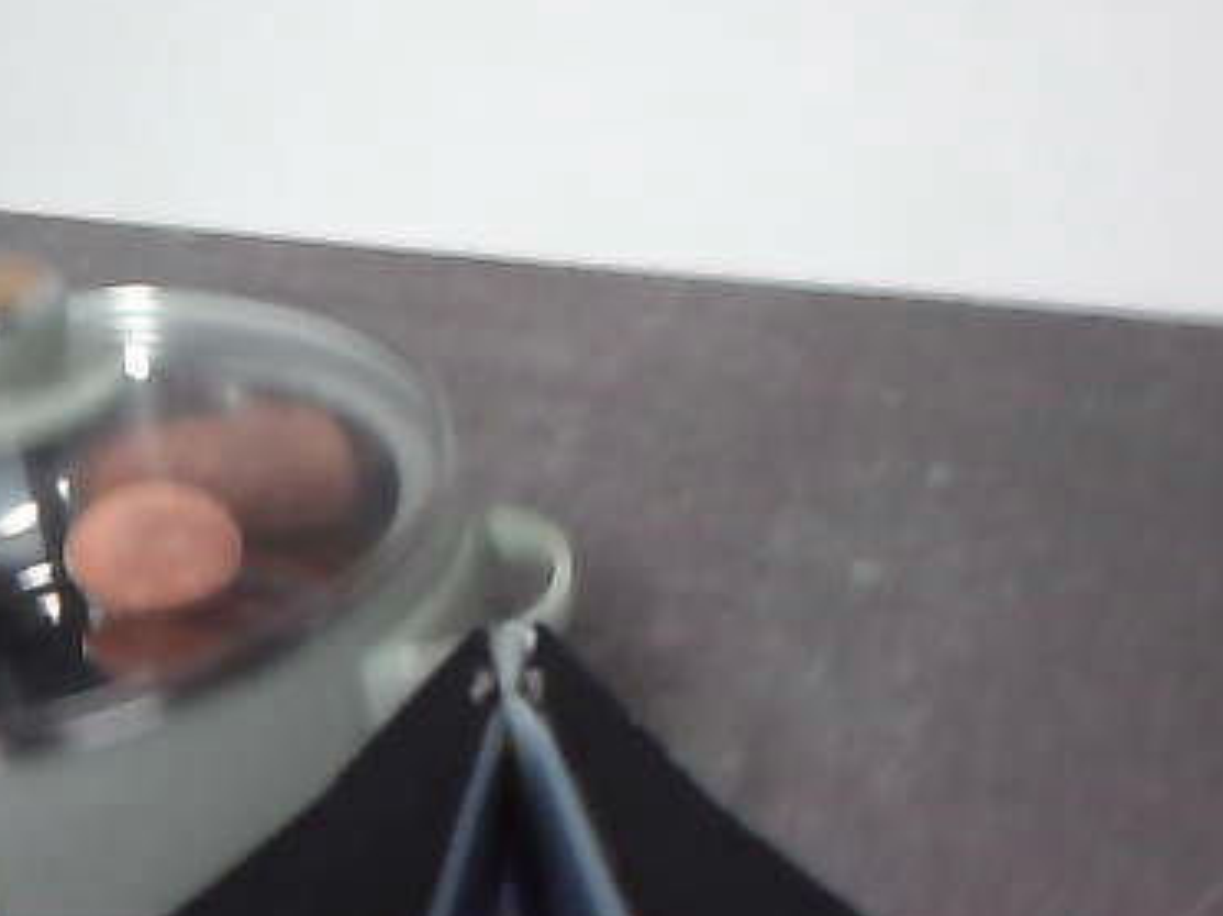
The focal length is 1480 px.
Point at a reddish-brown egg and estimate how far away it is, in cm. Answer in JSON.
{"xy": [159, 542], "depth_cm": 49.9}
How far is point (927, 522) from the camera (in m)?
0.61
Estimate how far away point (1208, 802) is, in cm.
45.5
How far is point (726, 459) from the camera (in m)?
0.66
